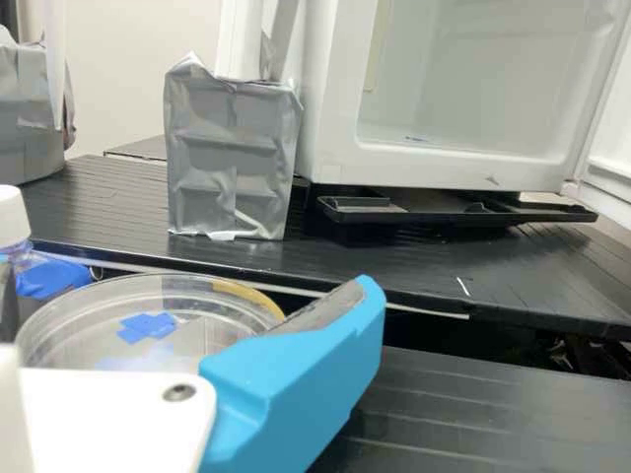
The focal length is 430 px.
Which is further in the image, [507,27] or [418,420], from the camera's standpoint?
[507,27]

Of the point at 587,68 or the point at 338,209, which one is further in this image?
the point at 587,68

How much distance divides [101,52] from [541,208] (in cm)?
75.9

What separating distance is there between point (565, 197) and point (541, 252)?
182 millimetres

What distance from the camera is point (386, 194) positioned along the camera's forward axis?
419mm

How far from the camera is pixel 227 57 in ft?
0.923

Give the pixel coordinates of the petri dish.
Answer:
(213, 330)

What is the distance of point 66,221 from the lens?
31.8 centimetres

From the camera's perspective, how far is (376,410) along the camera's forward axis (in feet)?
0.533

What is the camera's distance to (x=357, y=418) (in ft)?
0.517

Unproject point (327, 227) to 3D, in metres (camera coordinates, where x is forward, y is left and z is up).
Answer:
(0.376, -0.007, 0.008)

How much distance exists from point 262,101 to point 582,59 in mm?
359

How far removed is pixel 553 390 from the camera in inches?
7.43

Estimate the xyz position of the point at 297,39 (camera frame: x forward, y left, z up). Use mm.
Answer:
(363, 19, 165)

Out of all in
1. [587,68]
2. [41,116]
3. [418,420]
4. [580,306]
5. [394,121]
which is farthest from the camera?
[394,121]

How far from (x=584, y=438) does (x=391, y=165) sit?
0.254 m

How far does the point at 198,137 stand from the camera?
0.982 feet

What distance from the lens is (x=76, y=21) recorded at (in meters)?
0.766
